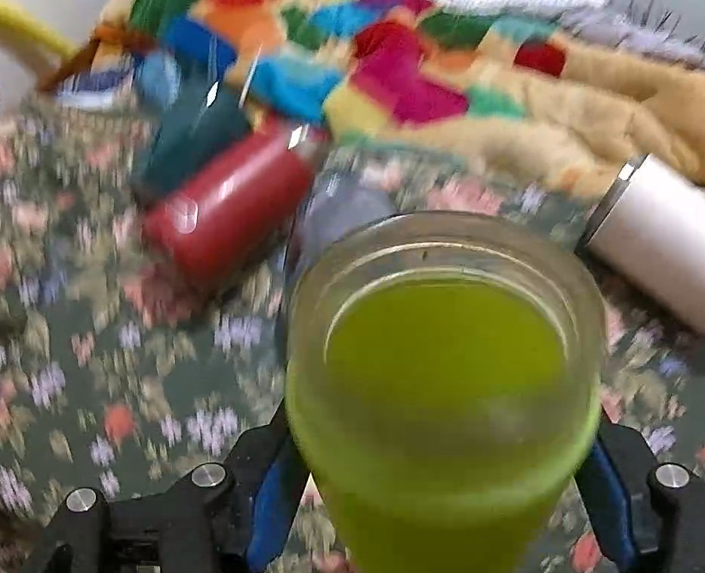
How far from the camera would you say the red bottle @ (230,218) is? Tell me briefly.
Answer:
The red bottle @ (230,218) sits 268 mm from the camera.
At what distance from the camera does the lime-green cup @ (441,384) appear? Tell me briefly.
Answer:
The estimated depth of the lime-green cup @ (441,384) from the camera is 78 mm.
is the teal bottle @ (191,134) closer than 700 mm to the camera
Reply YES or NO.
Answer:
YES
is the spot at (403,148) behind the spot at (338,223) depth-wise
Reply YES or NO.
Answer:
YES
